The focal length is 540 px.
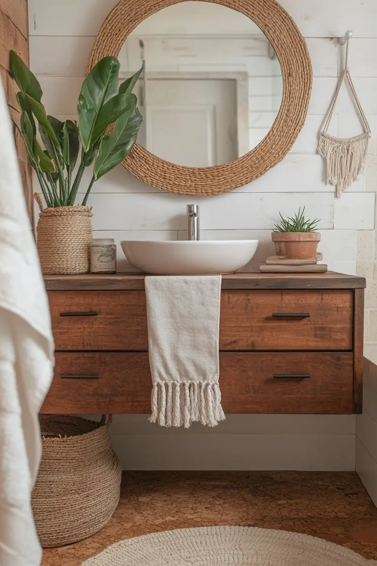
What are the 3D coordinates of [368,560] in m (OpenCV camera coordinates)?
(0.47, 0.73, 1.42)

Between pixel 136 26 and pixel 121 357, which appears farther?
pixel 136 26

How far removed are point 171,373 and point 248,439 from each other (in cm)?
68

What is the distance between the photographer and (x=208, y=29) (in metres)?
1.92

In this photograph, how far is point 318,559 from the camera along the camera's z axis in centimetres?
144

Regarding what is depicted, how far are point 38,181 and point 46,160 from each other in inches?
15.9

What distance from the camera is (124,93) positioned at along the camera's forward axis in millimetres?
1692

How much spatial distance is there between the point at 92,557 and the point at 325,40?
1.86m

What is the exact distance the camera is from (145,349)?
156cm

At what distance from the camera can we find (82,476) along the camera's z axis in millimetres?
1586

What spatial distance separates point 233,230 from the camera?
6.59 feet

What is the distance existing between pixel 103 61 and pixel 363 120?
96 cm

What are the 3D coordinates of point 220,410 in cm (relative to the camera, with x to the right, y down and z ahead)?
(9, 36, 153)

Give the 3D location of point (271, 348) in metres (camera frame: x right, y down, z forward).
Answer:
(0.24, 0.19, 1.55)

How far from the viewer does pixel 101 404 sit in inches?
61.7

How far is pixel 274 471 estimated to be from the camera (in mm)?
2044

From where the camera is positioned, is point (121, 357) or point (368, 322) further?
point (368, 322)

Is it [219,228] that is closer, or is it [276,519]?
[276,519]

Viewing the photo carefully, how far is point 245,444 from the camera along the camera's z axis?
205cm

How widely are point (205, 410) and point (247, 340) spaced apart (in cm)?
23

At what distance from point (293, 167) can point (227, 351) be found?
31.8 inches
